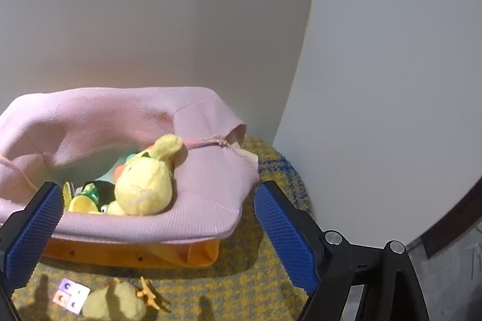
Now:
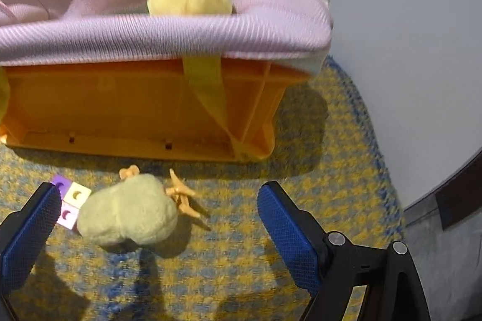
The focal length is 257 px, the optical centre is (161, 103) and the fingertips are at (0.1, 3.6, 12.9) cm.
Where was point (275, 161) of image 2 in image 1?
[219, 265]
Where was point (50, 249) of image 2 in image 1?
out of view
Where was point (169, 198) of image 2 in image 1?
[139, 299]
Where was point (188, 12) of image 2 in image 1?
[139, 212]
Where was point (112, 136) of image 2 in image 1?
[101, 252]
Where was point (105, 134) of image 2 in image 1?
[96, 251]
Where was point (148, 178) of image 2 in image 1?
[125, 287]
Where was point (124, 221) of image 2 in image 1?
[111, 312]
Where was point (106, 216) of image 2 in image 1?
[100, 309]
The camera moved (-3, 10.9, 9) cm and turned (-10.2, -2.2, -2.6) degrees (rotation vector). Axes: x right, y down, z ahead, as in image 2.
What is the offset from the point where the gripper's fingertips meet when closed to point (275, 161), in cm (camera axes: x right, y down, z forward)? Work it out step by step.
Match in image 1: (219, 265)
Lens distortion: significant, but it mostly cancels in the depth
Without the rotation = (219, 265) rotated by (10.2, 2.2, 2.6) degrees = (218, 210)
Disparity in x = 218 - 275 = -57 px
Pixels from centre = 218 - 161 = 57 px
Depth = (focal length * move right - pixels from centre * move ahead) / disparity = (257 * (-3) - 57 * 9) / (-57) = (-771 - 513) / (-57) = -1284 / (-57) = 22.5 cm
Right of the camera ≈ 11.0 cm
Down from the camera ≈ 5.6 cm
Offset = (right, down, depth) - fingertips = (11.0, 5.6, 22.5) - (0.1, 3.6, 12.9) = (10.9, 2.0, 9.6) cm
Would closing now pinch that exact spot? no
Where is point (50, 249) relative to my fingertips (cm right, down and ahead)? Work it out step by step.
Match in image 1: out of view, so can't triangulate
Depth ≈ 17.8 cm
Right of the camera ≈ -9.4 cm
Down from the camera ≈ 12.4 cm
Offset = (right, down, depth) - fingertips = (-9.4, 12.4, 17.8) - (0.1, 3.6, 12.9) = (-9.5, 8.8, 4.9) cm
Would closing now pinch that exact spot? no
